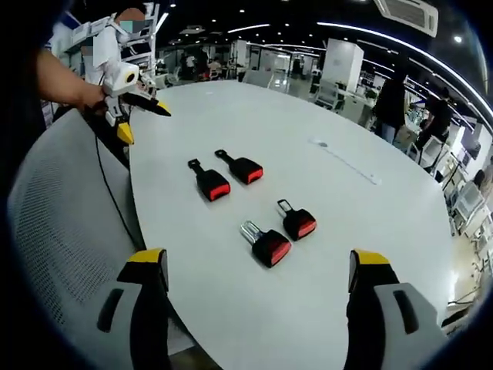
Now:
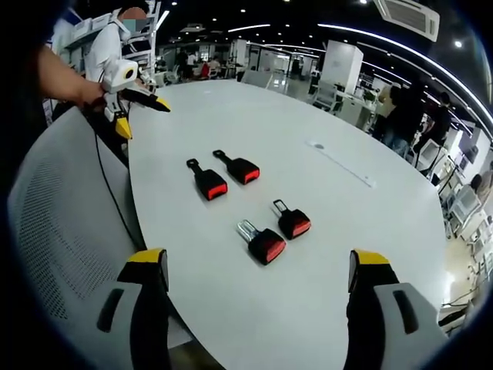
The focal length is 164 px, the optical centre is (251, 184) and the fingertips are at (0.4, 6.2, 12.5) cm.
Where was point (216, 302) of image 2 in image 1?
[219, 306]
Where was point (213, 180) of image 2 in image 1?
[215, 181]
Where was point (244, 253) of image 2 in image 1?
[248, 256]
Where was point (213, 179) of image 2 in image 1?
[216, 180]
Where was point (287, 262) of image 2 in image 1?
[292, 264]
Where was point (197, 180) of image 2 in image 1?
[199, 181]
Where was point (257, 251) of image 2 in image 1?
[262, 253]
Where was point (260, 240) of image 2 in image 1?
[265, 242]
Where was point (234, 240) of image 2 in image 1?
[238, 241]
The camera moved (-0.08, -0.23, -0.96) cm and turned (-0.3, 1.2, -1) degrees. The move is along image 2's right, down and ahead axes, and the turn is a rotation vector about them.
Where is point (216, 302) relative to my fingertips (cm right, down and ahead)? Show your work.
Same point in image 1: (219, 306)
Lens distortion: too large to triangulate
Depth by eye ≈ 19.5 cm
Right of the camera ≈ -5.2 cm
Down from the camera ≈ 17.7 cm
From the fingertips = (right, down, depth) − fingertips = (-5.2, 17.7, 19.5) − (0.4, 6.2, 12.5) = (-5.6, 11.5, 7.0) cm
Between the fingers? no
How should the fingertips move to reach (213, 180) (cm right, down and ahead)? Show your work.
Same point in image 1: (215, 181)
Lens distortion: small
Without the rotation = (215, 181) rotated by (0.3, -1.2, 1) degrees = (211, 179)
Parallax in x = 211 − 213 = -2 px, too small to triangulate
Depth by eye ≈ 34.8 cm
Right of the camera = (x − centre x) × depth / focal length = (213 − 251) × 34.8 / 164 = -8.1 cm
Down from the camera = (y − centre y) × depth / focal length = (180 − 184) × 34.8 / 164 = -0.8 cm
From the fingertips = (right, down, depth) − fingertips = (-8.1, -0.8, 34.8) − (0.4, 6.2, 12.5) = (-8.5, -7.0, 22.3) cm
Between the fingers? no
